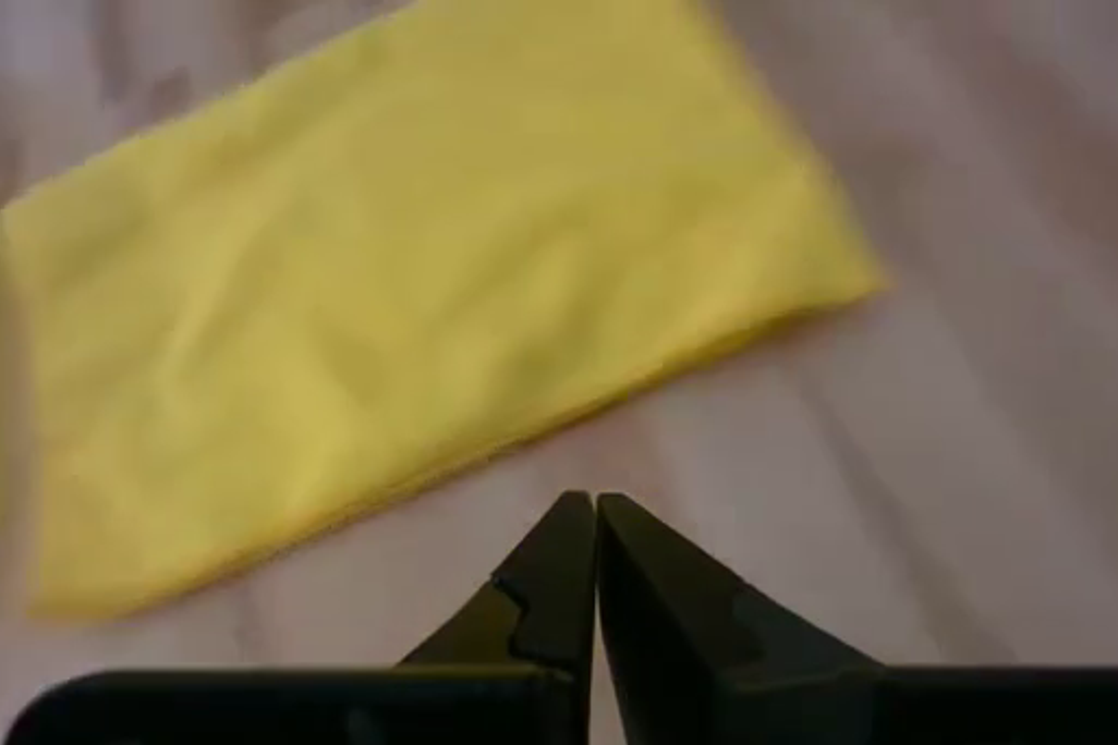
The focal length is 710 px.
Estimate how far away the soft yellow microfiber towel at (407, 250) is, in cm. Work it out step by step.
Real size ≈ 28.8 cm
Edge pixels: (39, 411), (763, 95)
Apparent size = √((763 - 39)² + (411 - 95)²) = 790 px
Depth = focal length × real size / apparent size = 710 × 28.8 / 790 = 25.9 cm
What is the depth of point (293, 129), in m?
0.283
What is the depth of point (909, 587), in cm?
18.1
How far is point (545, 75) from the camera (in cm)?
26.2
